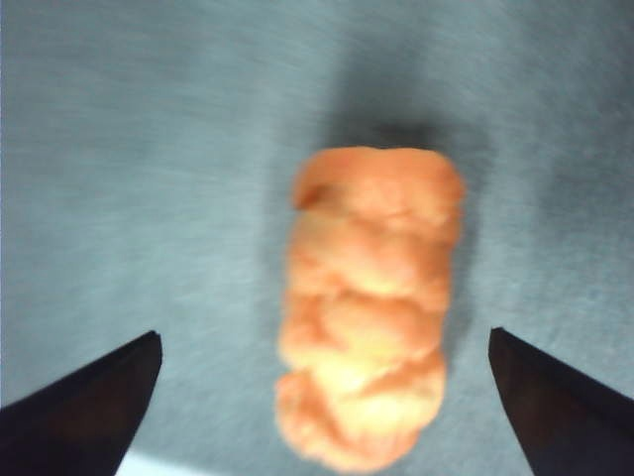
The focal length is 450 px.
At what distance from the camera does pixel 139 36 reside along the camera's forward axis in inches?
7.08

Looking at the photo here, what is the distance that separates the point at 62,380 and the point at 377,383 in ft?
0.262

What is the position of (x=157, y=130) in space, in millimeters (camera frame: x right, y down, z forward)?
(-69, -44, 184)

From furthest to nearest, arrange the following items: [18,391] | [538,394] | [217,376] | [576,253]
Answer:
[18,391] > [217,376] > [576,253] > [538,394]

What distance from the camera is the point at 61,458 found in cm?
8.4

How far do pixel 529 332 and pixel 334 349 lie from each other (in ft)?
0.261

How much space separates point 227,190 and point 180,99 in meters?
0.041

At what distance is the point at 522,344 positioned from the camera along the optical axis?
10.9cm

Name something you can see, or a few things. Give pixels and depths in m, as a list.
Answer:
- grey tabletop (118, 179): 0.191 m

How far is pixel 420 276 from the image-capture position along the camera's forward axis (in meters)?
0.129

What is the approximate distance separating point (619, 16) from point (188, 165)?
161mm

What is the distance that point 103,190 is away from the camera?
19.3cm

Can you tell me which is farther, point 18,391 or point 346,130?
point 18,391

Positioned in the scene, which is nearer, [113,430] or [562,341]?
[113,430]

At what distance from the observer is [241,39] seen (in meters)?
0.171

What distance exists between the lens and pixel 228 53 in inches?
6.81

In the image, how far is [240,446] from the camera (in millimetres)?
199

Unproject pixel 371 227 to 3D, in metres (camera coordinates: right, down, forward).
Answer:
(0.014, -0.003, 0.130)
